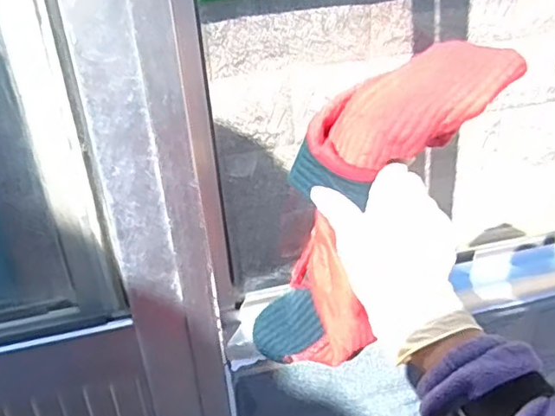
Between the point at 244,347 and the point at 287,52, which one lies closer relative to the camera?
the point at 244,347

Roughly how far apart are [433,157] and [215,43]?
2.236ft

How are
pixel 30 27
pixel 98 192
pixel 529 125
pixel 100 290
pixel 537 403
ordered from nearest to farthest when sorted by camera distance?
pixel 537 403 → pixel 30 27 → pixel 98 192 → pixel 100 290 → pixel 529 125

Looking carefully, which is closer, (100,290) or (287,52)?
(100,290)

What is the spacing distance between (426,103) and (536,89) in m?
1.374

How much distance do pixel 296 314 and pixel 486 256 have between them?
8.01 inches

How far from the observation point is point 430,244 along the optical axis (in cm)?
42.6

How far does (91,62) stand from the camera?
386 mm

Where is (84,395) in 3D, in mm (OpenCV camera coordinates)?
(-166, 161, 512)

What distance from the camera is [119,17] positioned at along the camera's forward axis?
37.6 centimetres

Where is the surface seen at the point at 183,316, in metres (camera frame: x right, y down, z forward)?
(-0.077, 0.090, 0.489)

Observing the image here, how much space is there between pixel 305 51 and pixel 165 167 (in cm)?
103.0

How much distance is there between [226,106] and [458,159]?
2.230 feet

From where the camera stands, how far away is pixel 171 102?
1.318 ft

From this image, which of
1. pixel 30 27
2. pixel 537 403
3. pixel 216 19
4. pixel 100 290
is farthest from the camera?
pixel 216 19

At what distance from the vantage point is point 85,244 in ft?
1.556

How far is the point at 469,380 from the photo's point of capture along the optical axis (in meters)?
0.341

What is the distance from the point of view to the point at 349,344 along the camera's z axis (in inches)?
19.52

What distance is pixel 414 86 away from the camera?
416 mm

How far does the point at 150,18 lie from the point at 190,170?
0.356 feet

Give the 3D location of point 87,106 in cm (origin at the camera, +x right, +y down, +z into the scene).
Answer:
(-12.6, -6.7, 39.8)

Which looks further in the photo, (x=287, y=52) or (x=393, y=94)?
(x=287, y=52)

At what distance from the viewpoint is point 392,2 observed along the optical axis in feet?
4.505
